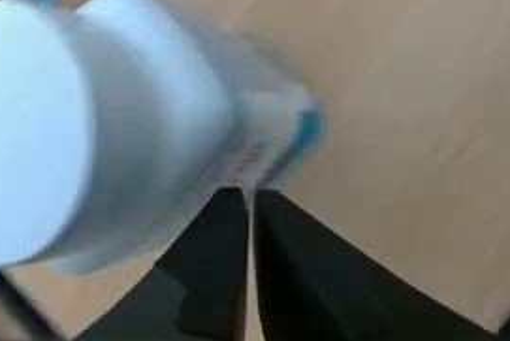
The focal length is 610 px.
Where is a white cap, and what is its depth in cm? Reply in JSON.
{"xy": [29, 110], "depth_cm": 8.8}
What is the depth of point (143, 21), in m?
0.106
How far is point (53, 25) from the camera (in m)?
0.088
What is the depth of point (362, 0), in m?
0.143
